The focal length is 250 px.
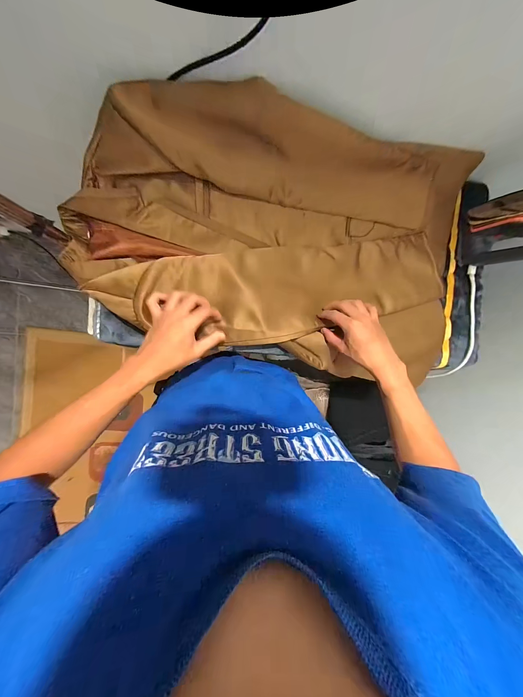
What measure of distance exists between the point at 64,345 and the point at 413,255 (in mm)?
1499

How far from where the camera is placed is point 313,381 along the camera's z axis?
970 millimetres

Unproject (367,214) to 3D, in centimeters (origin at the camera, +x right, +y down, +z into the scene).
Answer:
(20.7, -26.2, 48.5)

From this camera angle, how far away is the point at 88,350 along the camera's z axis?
4.291ft

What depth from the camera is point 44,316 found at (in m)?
1.25

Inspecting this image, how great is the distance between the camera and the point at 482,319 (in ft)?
1.78

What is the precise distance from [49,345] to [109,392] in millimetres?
1238

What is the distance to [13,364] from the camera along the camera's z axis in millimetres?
1296

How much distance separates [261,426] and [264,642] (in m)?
0.16

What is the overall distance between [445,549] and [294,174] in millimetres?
548

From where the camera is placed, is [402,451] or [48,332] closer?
[402,451]

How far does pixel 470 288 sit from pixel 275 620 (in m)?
0.65

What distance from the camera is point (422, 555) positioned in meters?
0.19

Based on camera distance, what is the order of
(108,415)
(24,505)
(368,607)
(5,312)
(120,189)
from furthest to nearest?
(5,312)
(120,189)
(108,415)
(24,505)
(368,607)

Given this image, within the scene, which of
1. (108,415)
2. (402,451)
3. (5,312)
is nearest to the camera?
(108,415)

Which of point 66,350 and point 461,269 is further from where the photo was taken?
point 66,350

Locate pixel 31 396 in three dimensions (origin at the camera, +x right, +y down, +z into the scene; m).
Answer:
(-1.141, 0.239, 1.232)

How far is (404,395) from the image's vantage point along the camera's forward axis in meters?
0.38

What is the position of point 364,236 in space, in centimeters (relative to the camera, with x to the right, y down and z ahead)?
(20.3, -22.1, 48.9)

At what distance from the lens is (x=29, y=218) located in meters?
0.33

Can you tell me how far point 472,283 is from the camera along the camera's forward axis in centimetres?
52.3

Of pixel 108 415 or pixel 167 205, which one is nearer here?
pixel 108 415

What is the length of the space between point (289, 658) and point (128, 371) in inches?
12.26
